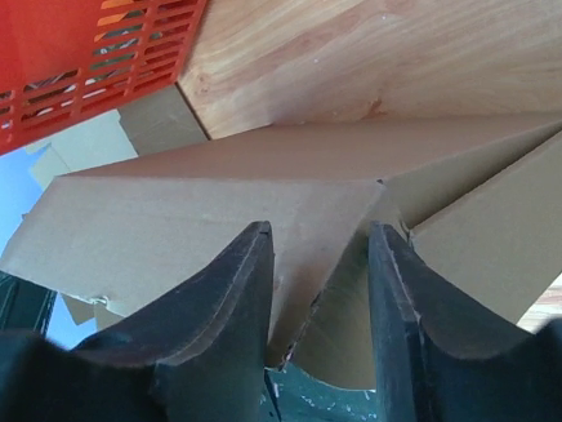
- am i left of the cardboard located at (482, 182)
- Yes.
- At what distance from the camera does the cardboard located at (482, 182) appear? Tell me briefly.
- 0.202 metres, roughly.
